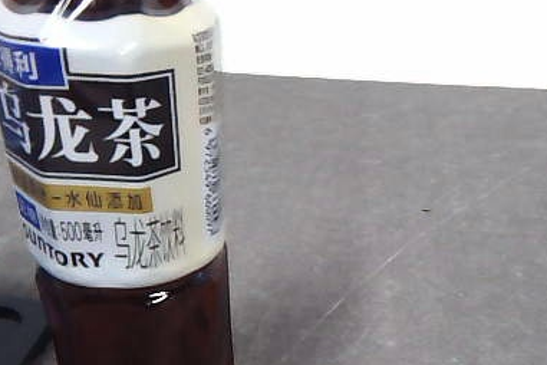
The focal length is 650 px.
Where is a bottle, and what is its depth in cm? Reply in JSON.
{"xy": [101, 46], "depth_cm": 15.4}
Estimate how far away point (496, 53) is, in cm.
66.8
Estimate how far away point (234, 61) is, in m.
0.672
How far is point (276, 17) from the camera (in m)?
0.647
